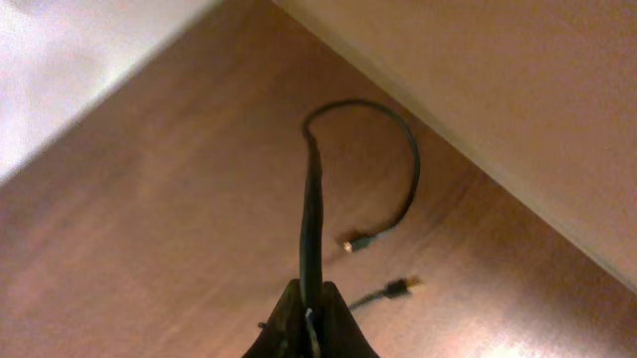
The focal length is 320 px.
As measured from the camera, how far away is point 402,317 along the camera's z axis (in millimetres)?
351

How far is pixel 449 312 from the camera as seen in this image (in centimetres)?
35.0

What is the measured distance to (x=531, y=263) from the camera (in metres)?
0.359

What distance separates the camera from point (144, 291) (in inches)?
14.74

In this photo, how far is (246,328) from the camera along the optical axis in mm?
357

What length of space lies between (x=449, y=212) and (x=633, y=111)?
0.615ft

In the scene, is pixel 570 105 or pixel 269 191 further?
pixel 269 191

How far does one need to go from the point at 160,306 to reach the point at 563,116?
44.8 cm

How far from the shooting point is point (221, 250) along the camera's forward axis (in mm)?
383

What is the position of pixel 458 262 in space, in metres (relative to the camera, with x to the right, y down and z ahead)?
(0.162, 0.095, 0.364)

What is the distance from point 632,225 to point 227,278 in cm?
41.0

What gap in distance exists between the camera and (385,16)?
342 millimetres

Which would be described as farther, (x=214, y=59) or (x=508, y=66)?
(x=214, y=59)

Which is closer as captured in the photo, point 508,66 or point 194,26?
point 508,66

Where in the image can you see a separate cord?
(312,214)

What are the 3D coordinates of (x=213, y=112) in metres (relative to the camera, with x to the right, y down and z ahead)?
(-0.137, -0.088, 0.435)

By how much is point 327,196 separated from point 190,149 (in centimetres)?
19.0

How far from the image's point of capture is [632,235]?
0.305m
